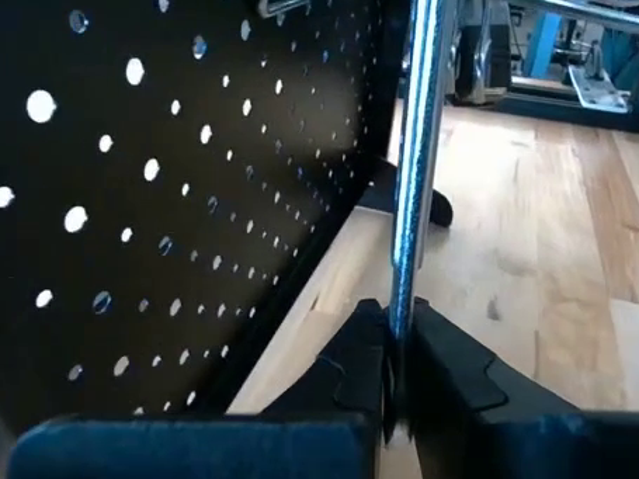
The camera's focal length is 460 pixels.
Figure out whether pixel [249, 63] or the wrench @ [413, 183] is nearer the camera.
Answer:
wrench @ [413, 183]
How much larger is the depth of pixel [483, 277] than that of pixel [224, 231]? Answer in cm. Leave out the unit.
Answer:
12.6
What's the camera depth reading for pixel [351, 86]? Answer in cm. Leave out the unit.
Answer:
27.2
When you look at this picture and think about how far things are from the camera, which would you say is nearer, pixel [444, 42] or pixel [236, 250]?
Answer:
pixel [444, 42]
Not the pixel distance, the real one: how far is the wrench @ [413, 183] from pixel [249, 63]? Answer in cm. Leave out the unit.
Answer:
10.0
